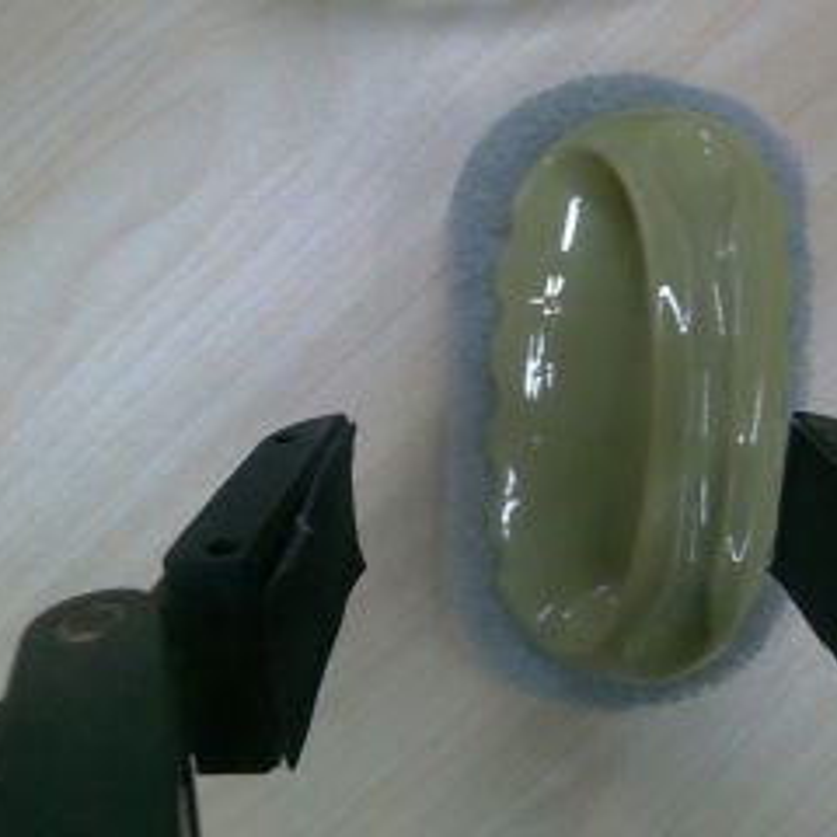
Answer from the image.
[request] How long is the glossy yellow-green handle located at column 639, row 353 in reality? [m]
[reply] Approximately 0.107 m.
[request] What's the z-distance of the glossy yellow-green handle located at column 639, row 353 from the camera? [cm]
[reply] Close to 13.9 cm.
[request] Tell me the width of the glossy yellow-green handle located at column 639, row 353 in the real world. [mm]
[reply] It's about 53 mm across.
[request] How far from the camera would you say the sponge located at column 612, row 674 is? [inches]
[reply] I'd say 6.0 in.
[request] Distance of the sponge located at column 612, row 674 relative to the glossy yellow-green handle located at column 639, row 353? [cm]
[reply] approx 6.4 cm
